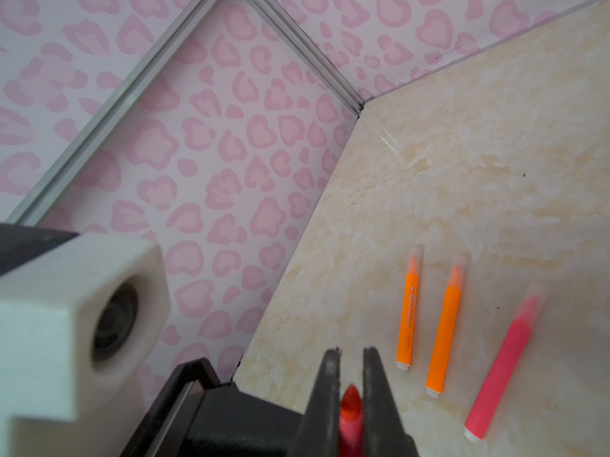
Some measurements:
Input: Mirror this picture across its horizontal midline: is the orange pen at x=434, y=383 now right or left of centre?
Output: Right.
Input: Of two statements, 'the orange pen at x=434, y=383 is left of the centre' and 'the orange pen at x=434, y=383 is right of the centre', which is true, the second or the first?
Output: The second.
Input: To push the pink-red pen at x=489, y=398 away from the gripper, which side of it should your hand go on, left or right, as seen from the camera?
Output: Left.
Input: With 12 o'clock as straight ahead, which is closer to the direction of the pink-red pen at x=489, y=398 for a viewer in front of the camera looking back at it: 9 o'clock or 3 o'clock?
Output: 9 o'clock.
